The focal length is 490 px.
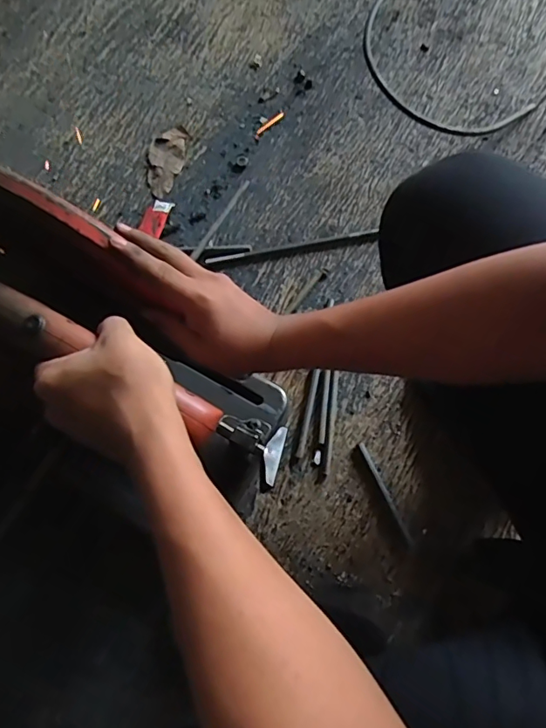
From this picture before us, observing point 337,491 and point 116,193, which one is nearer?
point 337,491

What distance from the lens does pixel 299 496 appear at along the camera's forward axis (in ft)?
2.323

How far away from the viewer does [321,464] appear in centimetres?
71.7

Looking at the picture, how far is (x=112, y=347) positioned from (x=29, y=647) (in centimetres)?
54.3

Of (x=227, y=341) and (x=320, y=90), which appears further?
(x=320, y=90)

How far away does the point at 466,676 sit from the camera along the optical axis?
1.126 ft

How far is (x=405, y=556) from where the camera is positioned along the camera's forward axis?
2.231 ft

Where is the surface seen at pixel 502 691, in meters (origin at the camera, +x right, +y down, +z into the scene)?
(0.156, 0.222, 0.335)

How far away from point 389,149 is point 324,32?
29.3cm

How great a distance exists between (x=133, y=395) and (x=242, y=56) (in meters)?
0.888

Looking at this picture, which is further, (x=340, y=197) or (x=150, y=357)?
(x=340, y=197)

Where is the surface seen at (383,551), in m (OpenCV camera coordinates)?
(0.153, 0.259, 0.685)

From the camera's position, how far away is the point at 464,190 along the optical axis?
0.392 metres

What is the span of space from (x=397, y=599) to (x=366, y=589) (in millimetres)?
41

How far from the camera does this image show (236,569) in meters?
0.236

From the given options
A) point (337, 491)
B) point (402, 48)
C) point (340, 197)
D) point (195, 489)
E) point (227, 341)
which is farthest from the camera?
point (402, 48)

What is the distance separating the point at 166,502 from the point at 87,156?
82.6cm

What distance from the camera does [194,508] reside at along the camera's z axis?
0.845ft

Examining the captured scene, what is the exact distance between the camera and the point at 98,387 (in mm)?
308

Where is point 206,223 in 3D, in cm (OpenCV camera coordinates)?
(-11.4, -23.9, 84.3)

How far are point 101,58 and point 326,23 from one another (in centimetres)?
44.2

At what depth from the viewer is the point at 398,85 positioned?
0.904m

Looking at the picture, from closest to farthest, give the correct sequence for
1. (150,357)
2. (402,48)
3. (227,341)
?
(150,357) < (227,341) < (402,48)
